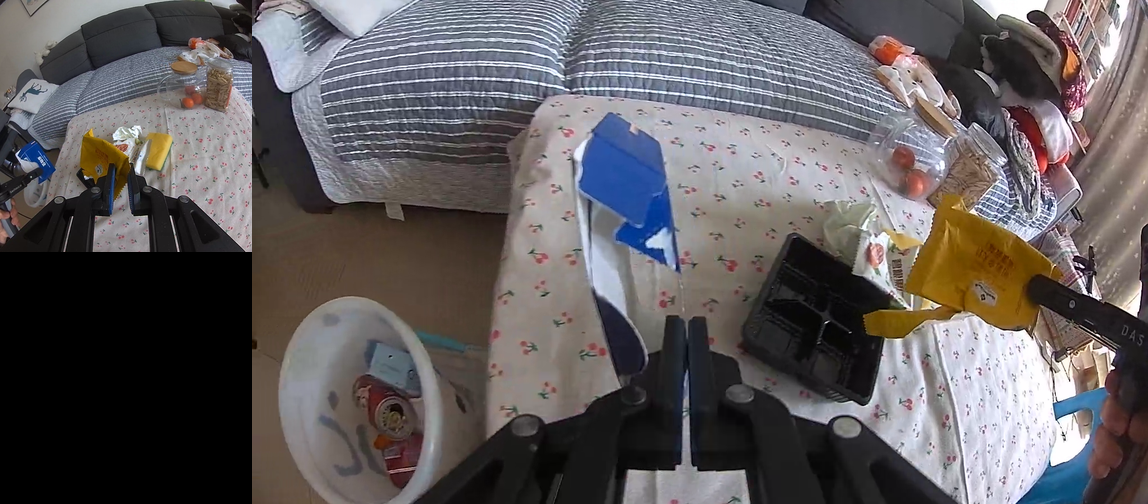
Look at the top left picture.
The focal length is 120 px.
Q: So how far away from us is the yellow sponge near <158, 150> in this picture?
A: 256 millimetres
Q: Report the depth difference of the crumpled tissue near <128, 133> with respect to the yellow snack bag near <100, 155>.
A: 149 millimetres
Q: depth check: the white snack wrapper near <136, 153> vs the spot at pixel <121, 161>, which is farther
A: The white snack wrapper near <136, 153>
